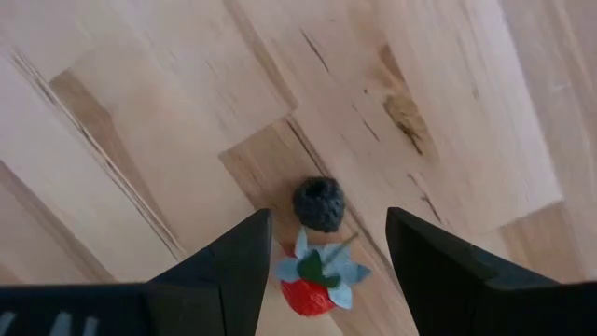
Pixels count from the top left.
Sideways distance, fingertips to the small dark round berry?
left: 0.4 cm
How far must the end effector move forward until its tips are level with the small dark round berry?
1.9 cm
